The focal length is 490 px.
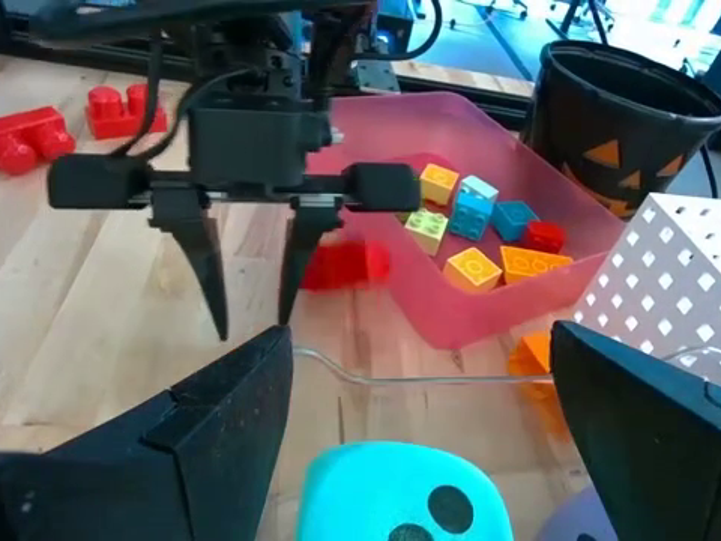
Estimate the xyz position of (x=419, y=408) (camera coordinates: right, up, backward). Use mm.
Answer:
(38, -86, -307)

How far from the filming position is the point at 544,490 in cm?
28.0

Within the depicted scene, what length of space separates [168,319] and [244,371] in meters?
0.264

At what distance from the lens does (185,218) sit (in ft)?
0.825

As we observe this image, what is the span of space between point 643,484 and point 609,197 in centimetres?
41.9

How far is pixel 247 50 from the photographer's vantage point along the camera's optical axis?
0.247 metres

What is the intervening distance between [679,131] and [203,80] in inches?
14.72

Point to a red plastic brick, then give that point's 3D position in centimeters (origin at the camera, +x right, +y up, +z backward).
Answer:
[344, 263], at (-1.1, 0.5, -36.1)

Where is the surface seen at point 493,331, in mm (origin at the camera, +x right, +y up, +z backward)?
(97, -44, -355)

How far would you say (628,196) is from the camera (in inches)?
17.08

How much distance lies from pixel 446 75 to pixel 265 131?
570mm

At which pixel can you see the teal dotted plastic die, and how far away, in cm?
[389,493], 18.1 cm

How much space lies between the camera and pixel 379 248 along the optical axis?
0.361m

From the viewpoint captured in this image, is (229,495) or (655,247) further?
(655,247)

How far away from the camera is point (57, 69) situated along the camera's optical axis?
0.536 metres

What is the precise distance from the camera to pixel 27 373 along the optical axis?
0.927ft

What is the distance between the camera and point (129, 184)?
24.5 cm

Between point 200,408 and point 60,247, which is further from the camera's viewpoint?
point 60,247

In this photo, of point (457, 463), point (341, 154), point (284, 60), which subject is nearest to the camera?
point (457, 463)
